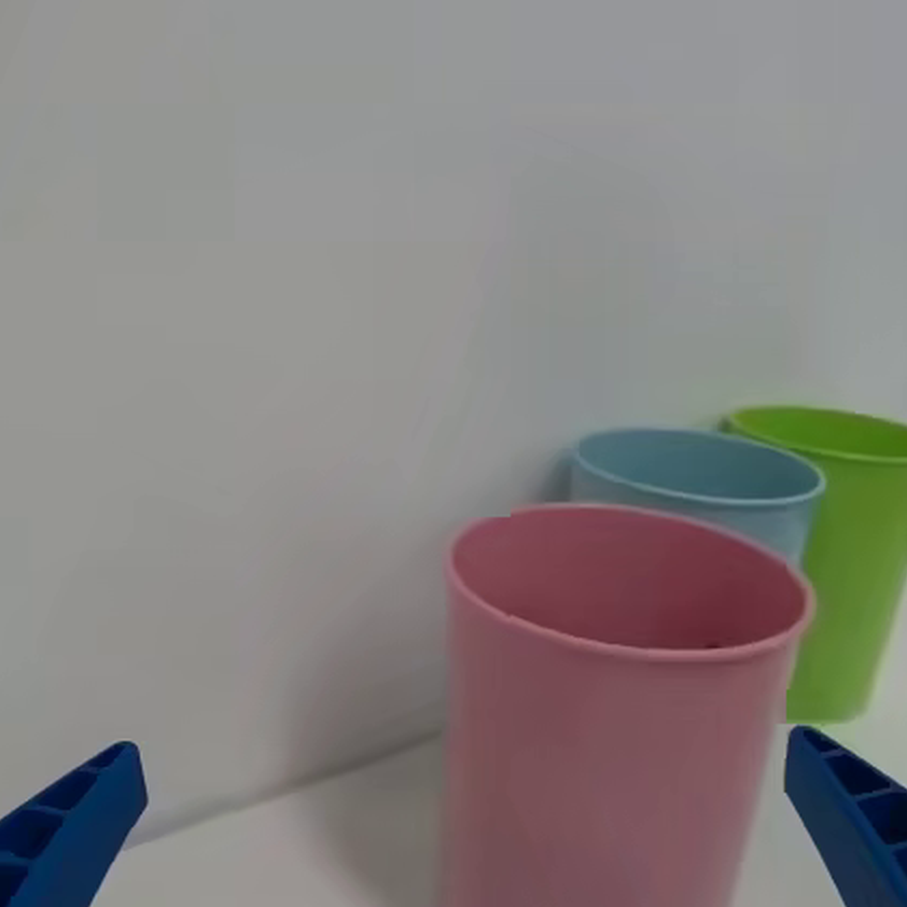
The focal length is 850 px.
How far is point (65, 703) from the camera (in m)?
0.461
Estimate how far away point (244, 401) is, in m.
0.467
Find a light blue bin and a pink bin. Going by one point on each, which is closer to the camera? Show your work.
Light blue bin: pixel (681, 472), depth: about 64.0 cm
Pink bin: pixel (604, 800), depth: about 33.8 cm
Comparison: 33.8 < 64.0
Closer: pink bin
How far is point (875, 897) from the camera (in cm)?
10.9
